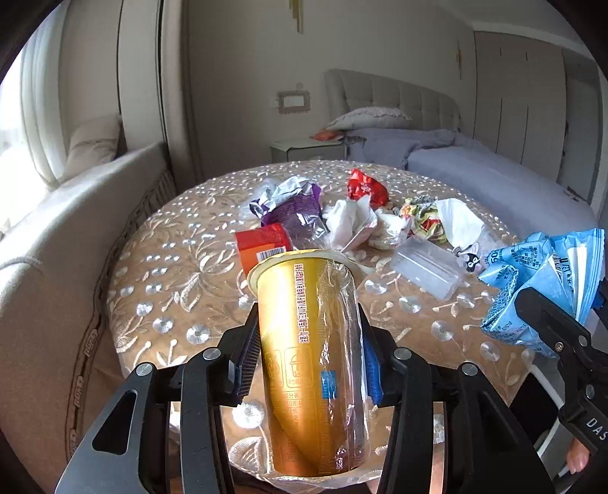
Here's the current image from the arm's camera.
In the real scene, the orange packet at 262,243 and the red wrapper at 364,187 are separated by 192 millimetres, point to point.
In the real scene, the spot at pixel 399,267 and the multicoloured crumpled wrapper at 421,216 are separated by 84 millimetres, point to point.
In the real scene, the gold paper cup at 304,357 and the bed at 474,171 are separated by 1243 millimetres, point to point.
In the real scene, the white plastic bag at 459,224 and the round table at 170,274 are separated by 394 millimetres, point to point.
